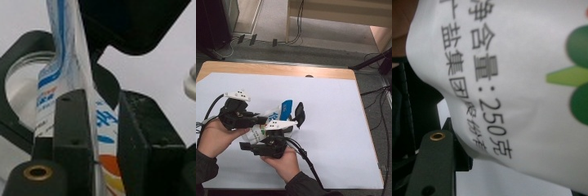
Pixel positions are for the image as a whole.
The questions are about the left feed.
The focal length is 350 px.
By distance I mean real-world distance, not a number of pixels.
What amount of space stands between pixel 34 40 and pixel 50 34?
0.012m

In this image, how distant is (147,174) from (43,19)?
28.1cm

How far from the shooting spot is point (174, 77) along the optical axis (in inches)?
14.31

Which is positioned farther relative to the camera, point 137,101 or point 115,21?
point 115,21

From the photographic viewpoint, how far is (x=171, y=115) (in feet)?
1.099

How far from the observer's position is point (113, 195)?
10.2 centimetres

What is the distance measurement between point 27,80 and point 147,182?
0.137m

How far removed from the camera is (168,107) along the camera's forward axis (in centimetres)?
33.9

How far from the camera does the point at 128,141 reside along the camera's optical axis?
0.096 metres

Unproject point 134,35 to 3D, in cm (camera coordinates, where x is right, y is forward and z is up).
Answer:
(2.2, 21.7, 3.8)

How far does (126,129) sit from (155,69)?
26.8 centimetres

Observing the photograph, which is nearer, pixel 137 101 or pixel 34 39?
pixel 137 101

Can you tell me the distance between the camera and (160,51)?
1.232 ft

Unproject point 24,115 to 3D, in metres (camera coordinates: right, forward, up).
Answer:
(-0.041, 0.189, -0.010)

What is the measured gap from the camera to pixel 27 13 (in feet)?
1.104

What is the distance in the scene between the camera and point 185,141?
0.325 m
